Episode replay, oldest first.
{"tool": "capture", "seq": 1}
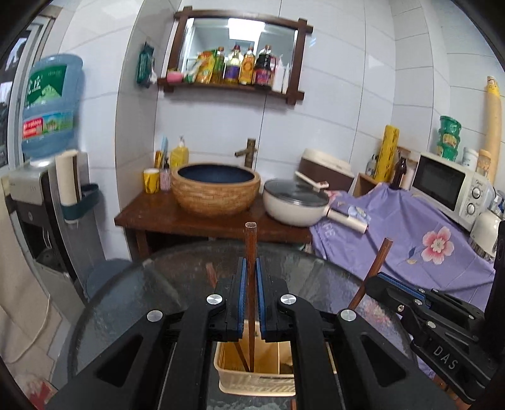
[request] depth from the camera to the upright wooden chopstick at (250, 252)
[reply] 116 millimeters
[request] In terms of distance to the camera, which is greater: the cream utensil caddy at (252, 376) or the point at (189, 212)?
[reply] the point at (189, 212)
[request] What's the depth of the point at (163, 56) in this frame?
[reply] 715 millimeters
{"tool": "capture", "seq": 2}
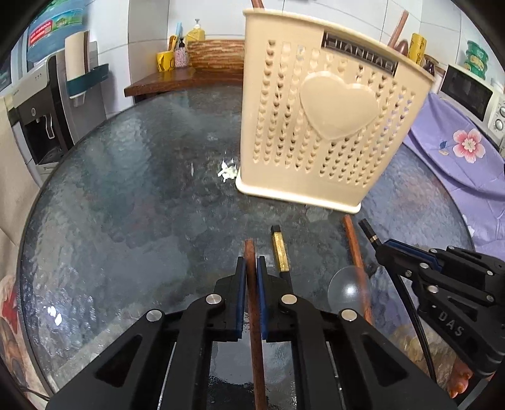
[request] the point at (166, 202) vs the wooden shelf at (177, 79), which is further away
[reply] the wooden shelf at (177, 79)
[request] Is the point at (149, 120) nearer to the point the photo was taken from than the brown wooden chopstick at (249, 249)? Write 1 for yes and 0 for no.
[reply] 0
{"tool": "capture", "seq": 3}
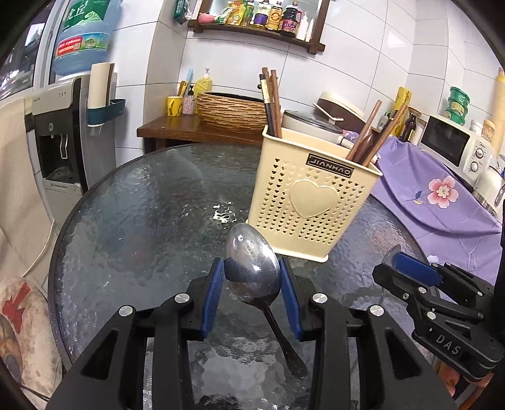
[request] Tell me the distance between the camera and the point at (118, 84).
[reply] 550 millimeters
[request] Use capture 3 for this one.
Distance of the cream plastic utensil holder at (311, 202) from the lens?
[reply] 213 millimeters
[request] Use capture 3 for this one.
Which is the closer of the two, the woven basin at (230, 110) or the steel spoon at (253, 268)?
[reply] the steel spoon
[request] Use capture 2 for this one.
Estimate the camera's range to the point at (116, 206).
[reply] 159 millimeters
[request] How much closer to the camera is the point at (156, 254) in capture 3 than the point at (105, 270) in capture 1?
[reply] 440 millimeters
